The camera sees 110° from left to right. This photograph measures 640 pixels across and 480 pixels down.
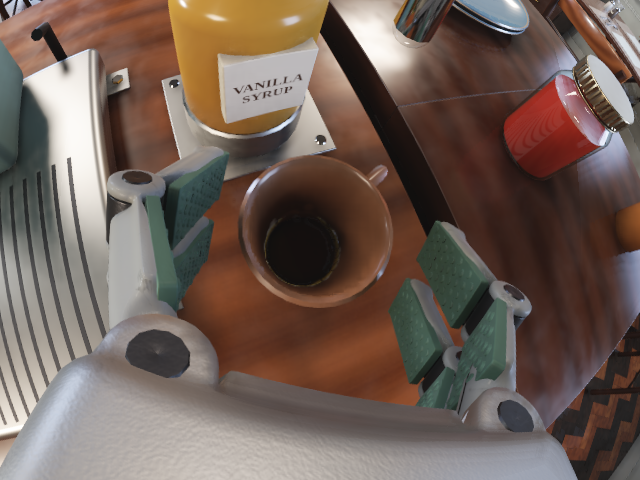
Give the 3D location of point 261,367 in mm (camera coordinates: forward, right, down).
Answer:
(184, -34, 75)

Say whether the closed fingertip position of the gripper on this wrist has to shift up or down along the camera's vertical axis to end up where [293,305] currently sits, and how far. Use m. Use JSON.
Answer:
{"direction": "down", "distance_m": 0.035}

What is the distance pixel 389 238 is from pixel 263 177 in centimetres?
6.5

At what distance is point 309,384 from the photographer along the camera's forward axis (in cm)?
18.7

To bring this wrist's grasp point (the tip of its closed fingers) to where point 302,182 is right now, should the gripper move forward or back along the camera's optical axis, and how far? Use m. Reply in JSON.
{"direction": "forward", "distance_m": 0.041}

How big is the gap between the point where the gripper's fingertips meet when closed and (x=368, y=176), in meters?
0.06

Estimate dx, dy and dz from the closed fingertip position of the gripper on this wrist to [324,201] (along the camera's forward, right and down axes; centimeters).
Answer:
(5.6, 0.4, -2.6)

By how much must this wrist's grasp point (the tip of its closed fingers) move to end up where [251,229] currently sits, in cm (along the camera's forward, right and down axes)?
(2.3, -3.1, -0.9)

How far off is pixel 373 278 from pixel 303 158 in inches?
2.54

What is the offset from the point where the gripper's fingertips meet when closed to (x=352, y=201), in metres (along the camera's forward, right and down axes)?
(0.043, 0.018, -0.025)

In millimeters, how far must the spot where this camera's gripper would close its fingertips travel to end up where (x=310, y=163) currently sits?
49

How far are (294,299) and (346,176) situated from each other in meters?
0.07

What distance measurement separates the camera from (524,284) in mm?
238

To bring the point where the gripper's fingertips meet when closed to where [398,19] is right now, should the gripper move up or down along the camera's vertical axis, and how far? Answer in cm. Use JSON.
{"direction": "up", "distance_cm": 4.3}

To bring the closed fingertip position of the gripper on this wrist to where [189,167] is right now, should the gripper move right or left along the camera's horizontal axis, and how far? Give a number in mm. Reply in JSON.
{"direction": "left", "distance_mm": 38}

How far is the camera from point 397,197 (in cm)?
22.9

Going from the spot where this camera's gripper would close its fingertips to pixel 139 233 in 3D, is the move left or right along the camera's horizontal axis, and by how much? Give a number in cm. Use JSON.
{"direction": "left", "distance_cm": 3.4}

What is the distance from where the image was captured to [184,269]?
0.347 feet

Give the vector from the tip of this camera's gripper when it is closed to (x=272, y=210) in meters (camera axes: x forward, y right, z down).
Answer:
(0.049, -0.025, -0.021)

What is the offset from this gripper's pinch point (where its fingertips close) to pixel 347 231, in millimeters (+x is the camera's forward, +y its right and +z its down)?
(58, 17, -9)
